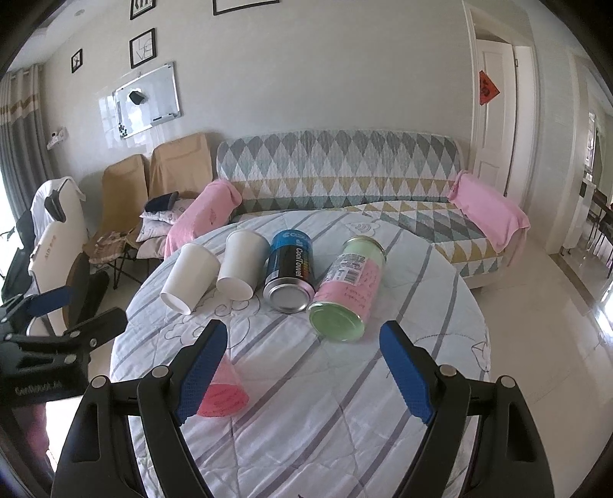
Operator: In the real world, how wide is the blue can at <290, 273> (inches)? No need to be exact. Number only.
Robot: 2
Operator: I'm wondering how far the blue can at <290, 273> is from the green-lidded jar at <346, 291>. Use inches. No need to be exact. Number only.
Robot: 3
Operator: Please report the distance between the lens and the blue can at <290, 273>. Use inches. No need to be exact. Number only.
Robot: 11
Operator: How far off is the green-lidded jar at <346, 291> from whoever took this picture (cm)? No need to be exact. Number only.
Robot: 24
